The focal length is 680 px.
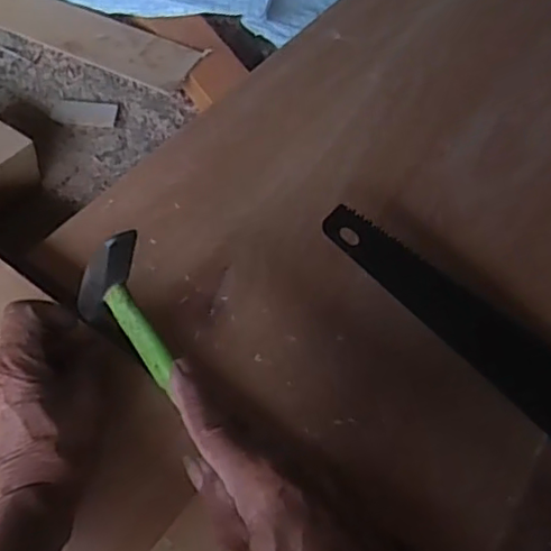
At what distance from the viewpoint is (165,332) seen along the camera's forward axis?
0.534 metres

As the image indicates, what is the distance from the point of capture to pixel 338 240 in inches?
21.43

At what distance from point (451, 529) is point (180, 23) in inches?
23.23

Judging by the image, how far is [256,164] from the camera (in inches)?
25.96

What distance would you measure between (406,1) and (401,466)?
586 millimetres

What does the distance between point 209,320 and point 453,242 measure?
0.239 meters

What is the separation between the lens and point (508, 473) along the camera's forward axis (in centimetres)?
51.5

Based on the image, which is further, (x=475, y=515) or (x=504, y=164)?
(x=504, y=164)

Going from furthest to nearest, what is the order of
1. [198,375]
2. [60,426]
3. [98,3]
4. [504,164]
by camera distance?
1. [98,3]
2. [504,164]
3. [198,375]
4. [60,426]

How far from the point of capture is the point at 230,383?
1.749ft

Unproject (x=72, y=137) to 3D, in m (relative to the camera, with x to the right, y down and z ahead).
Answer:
(-0.222, -0.150, 0.723)

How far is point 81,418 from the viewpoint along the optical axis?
1.371 feet

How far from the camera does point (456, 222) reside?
0.641m

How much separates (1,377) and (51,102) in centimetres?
43.6

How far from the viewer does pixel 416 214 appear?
64.1cm

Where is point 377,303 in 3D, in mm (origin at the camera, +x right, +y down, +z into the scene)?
(85, 23, 573)

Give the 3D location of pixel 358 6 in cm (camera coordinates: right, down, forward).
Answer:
(10.3, -33.4, 81.6)

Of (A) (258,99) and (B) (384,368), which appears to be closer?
(B) (384,368)

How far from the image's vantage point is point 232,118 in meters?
0.690

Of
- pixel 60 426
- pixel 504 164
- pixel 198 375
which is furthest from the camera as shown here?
pixel 504 164

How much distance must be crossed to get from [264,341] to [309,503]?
0.223 meters

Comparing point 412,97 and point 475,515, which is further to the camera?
point 412,97

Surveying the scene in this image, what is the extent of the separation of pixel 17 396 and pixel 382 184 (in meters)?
0.400
